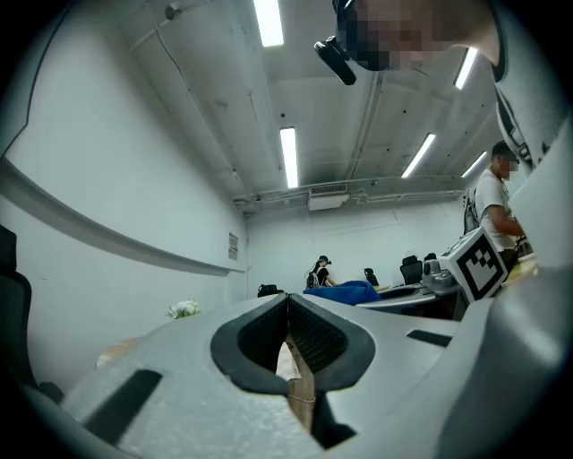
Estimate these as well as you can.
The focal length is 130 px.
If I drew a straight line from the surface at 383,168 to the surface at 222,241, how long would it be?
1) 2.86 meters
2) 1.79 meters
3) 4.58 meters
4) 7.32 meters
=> 3
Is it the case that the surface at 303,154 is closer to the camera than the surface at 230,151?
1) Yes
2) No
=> 2
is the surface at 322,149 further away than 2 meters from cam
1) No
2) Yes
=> 2
